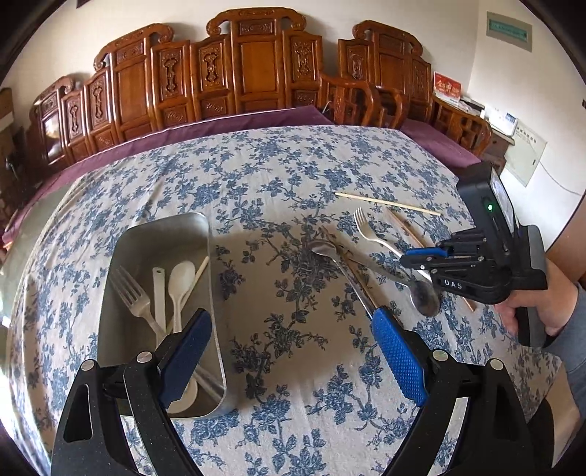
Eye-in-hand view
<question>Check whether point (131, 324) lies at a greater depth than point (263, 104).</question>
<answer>no</answer>
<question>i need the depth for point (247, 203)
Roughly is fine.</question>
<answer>33 centimeters.</answer>
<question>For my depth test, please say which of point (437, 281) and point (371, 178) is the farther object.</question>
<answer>Point (371, 178).</answer>
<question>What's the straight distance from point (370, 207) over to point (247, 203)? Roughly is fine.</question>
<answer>roughly 19 centimeters</answer>
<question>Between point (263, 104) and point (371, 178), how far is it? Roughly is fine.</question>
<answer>92 centimeters</answer>
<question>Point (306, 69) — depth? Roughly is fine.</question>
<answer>Roughly 92 centimeters from the viewpoint.</answer>
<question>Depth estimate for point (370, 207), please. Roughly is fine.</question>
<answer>Approximately 33 centimeters.</answer>
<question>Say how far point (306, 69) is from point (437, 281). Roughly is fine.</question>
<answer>Somewhere around 123 centimeters.</answer>
